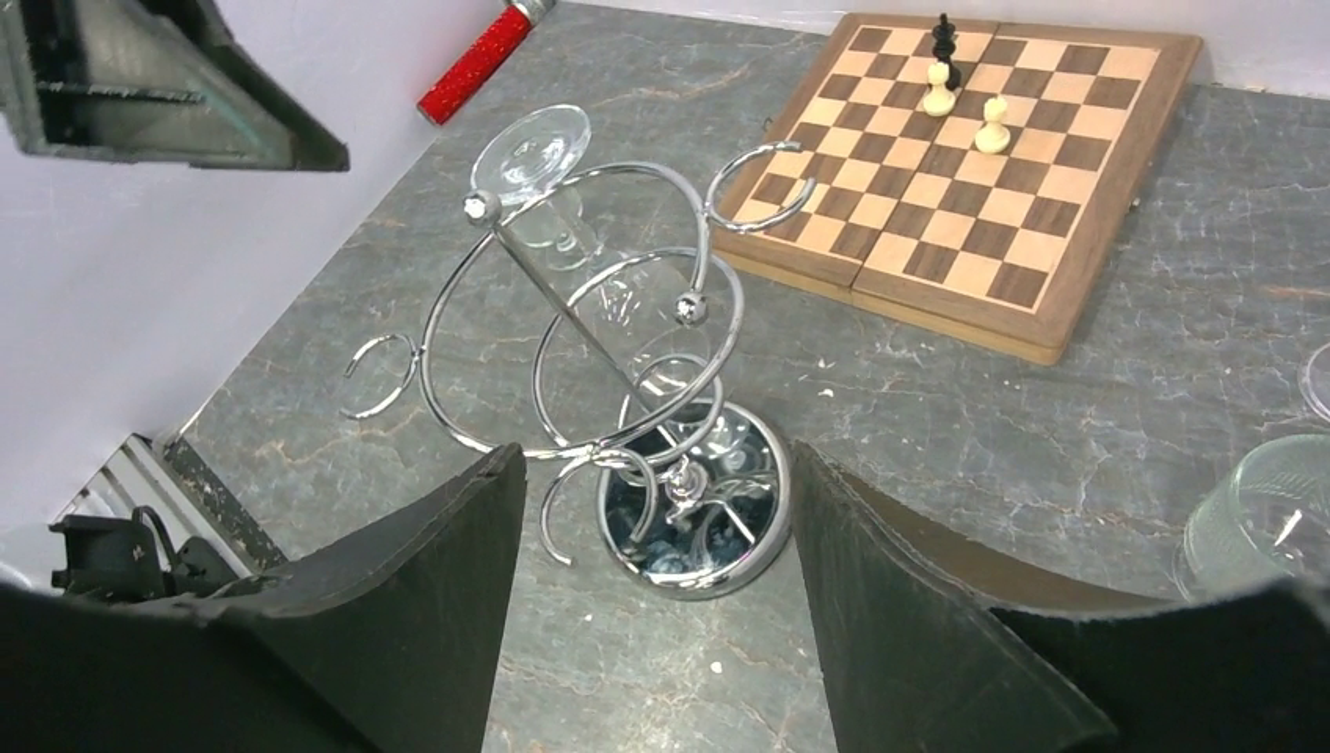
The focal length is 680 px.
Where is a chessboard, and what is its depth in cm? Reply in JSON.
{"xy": [954, 236], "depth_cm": 48.8}
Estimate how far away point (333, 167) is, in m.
0.34
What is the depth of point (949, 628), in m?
0.07
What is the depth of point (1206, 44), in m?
0.50
